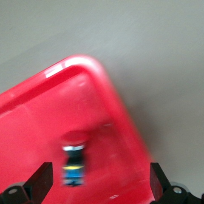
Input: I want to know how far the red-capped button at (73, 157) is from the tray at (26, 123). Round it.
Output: Approximately 9 centimeters.
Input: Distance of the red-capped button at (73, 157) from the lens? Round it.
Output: Approximately 25 centimeters.
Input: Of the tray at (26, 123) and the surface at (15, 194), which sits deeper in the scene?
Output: The tray at (26, 123).
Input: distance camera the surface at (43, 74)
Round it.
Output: Approximately 22 centimeters.
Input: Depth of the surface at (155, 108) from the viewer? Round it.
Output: Approximately 25 centimeters.
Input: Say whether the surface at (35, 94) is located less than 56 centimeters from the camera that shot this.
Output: Yes.
